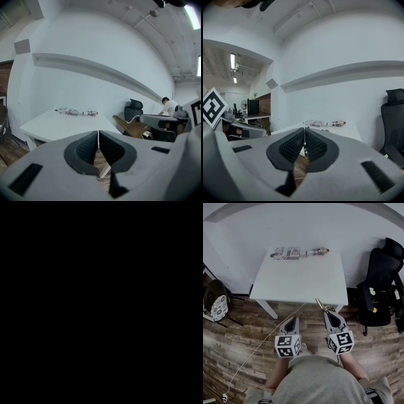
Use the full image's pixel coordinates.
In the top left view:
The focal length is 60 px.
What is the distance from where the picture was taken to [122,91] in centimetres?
104.6

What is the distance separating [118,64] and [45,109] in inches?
51.32

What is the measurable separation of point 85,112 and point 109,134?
28.96 inches

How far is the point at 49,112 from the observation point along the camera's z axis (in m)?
0.550

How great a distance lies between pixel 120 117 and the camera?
110.8 centimetres

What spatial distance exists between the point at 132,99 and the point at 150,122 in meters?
0.992

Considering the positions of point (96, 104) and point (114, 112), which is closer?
point (96, 104)

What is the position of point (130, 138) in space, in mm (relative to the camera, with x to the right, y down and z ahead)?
(42, 52, 70)

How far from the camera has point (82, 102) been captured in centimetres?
86.0

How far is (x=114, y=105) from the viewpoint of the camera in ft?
3.371

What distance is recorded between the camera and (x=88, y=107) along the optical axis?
89.5 cm

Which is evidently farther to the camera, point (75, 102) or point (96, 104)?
point (96, 104)

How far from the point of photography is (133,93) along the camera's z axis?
1.133 meters

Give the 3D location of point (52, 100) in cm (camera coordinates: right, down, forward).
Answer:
(-69.7, 0.3, 71.8)

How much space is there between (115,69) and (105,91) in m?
0.369

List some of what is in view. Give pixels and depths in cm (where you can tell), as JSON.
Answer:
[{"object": "table", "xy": [61, 123], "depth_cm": 44.1}, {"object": "person", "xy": [169, 104]}, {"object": "brown blade", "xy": [128, 125], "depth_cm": 19.0}]

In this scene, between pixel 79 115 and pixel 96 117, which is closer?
pixel 79 115

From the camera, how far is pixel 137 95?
1181 millimetres
